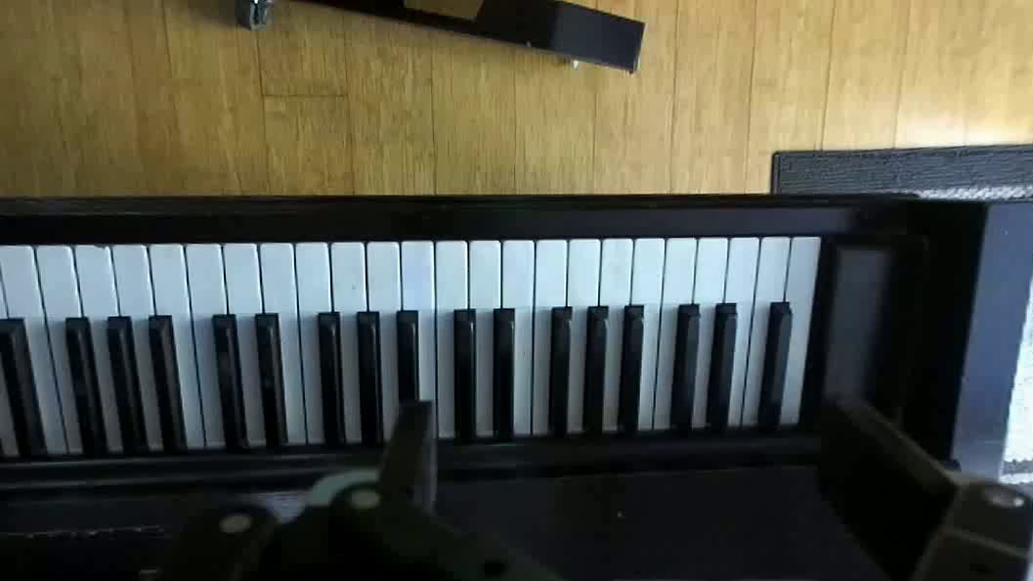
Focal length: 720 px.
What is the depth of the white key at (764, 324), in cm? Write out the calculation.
Actual size: about 14.4 cm
Opposite edges: (752, 425), (775, 238)
Size in the image = sqrt((775 - 752)^2 + (425 - 238)^2) = 188 px
Distance from the camera = focal length * actual size / size in the image = 720 * 14.4 / 188 = 55.1 cm
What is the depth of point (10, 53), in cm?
107.9
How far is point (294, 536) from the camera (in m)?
0.12
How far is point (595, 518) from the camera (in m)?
0.48
